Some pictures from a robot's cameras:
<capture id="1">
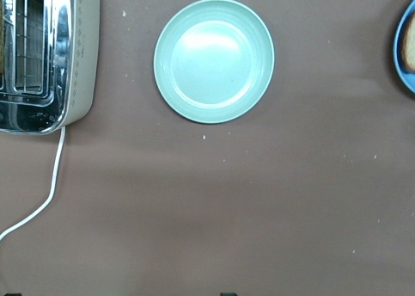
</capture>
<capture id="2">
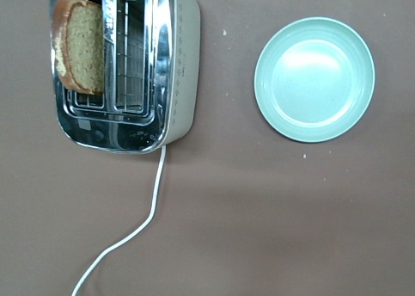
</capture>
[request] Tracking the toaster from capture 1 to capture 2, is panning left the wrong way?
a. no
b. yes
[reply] b.
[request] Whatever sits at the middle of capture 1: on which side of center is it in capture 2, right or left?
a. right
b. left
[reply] a.
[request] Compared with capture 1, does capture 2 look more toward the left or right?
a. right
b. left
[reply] b.
